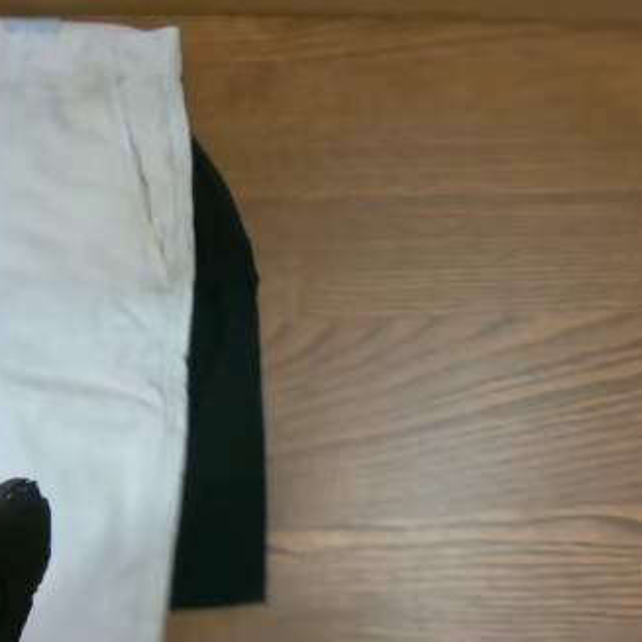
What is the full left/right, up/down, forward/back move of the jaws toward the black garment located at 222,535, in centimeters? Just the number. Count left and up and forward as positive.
7.3, -19.9, 18.1
